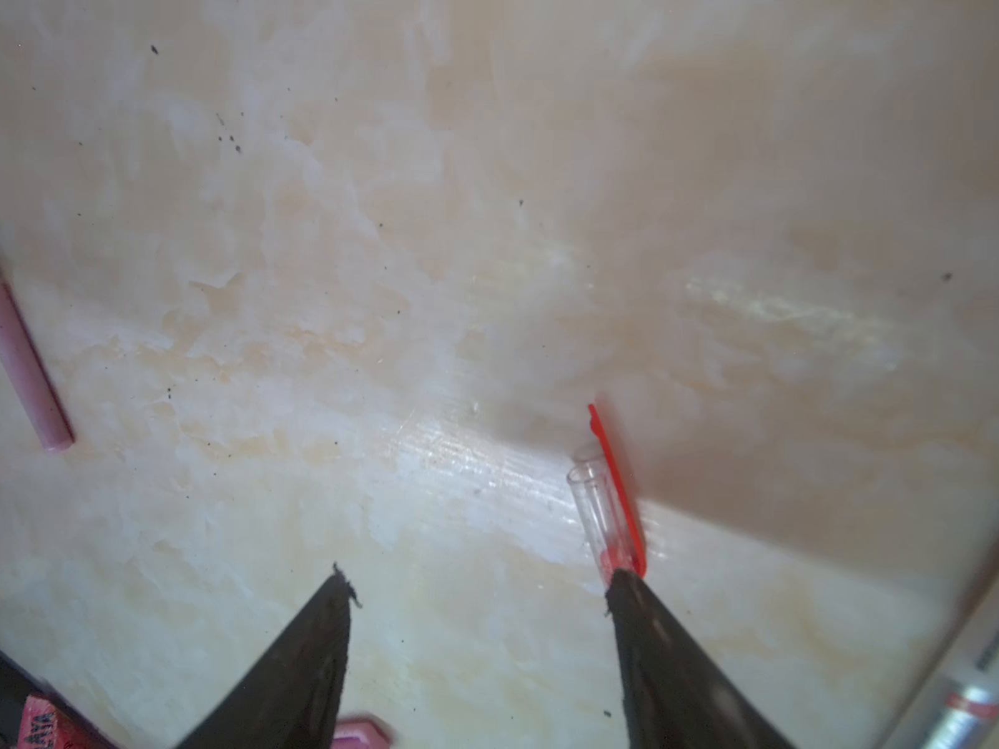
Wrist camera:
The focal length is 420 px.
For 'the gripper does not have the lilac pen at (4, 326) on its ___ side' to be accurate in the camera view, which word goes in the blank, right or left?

right

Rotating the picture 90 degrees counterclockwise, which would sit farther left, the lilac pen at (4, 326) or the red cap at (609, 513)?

the lilac pen

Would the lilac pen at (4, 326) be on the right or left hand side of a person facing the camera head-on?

right

